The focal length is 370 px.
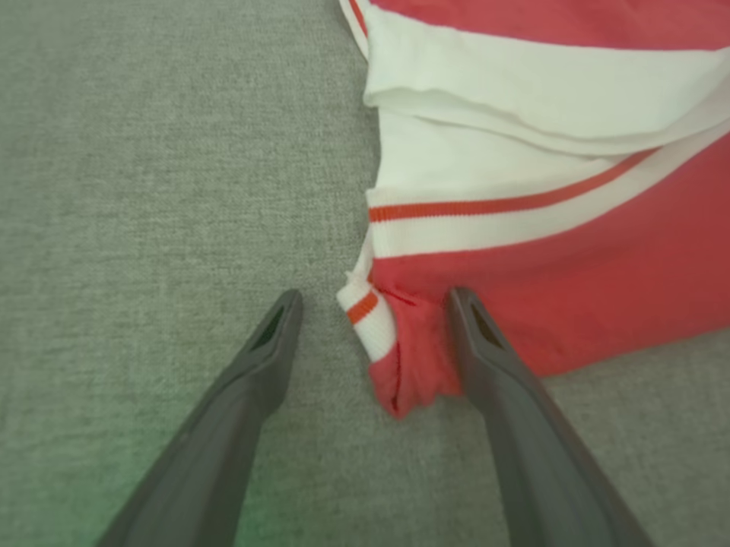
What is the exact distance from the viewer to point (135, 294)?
9.6 centimetres

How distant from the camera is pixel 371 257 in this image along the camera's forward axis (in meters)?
0.10

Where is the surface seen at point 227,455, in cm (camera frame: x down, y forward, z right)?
(3.2, 6.4, -2.4)

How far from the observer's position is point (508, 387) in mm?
72

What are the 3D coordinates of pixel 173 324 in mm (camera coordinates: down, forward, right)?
(13, 94, -48)

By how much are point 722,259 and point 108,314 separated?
0.612 feet

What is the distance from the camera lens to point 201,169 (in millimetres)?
112

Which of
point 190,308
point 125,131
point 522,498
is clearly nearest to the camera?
point 522,498

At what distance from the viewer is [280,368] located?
0.271 feet

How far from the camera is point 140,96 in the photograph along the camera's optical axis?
0.402ft

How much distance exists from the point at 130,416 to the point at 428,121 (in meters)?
0.12

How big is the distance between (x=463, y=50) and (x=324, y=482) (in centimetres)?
14.6

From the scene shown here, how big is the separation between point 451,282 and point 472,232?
0.02 m

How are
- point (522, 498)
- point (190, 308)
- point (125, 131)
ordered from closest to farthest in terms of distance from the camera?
point (522, 498)
point (190, 308)
point (125, 131)

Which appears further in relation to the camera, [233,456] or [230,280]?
[230,280]

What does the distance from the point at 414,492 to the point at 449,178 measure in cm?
9.0

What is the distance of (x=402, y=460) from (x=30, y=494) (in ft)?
0.28

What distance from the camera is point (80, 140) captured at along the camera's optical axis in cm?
11.4

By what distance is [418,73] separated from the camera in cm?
12.7

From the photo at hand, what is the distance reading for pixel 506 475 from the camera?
0.214 ft

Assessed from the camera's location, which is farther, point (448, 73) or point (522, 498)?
point (448, 73)

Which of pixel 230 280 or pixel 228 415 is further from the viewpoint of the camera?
pixel 230 280

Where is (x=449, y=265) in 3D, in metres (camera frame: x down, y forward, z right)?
(-0.002, 0.105, 0.024)
